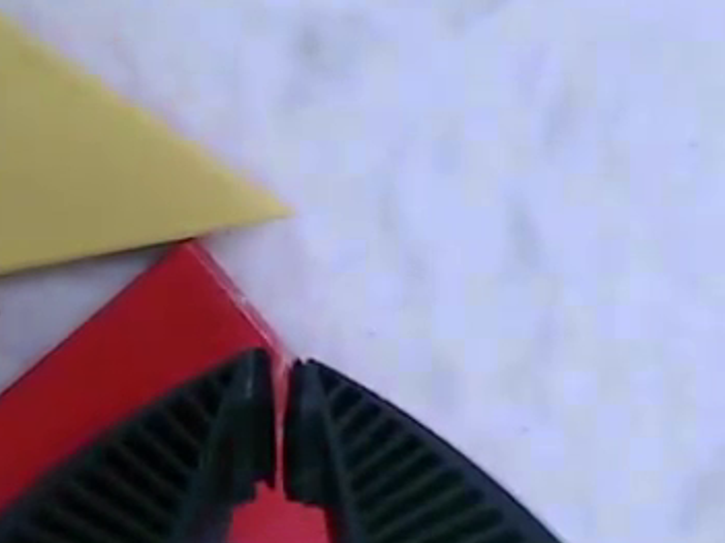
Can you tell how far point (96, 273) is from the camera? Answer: 156 millimeters
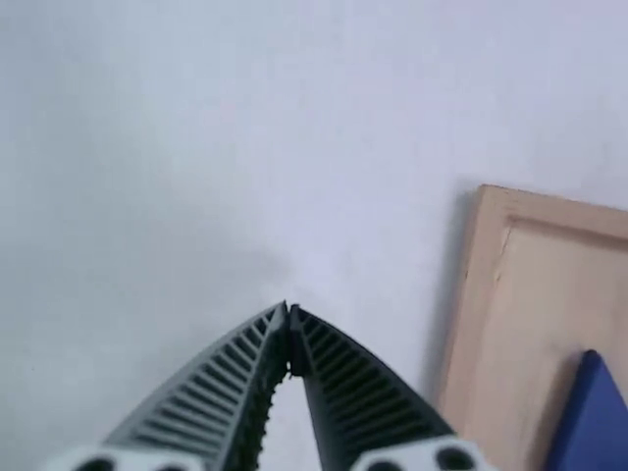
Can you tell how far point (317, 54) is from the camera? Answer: 167 millimeters
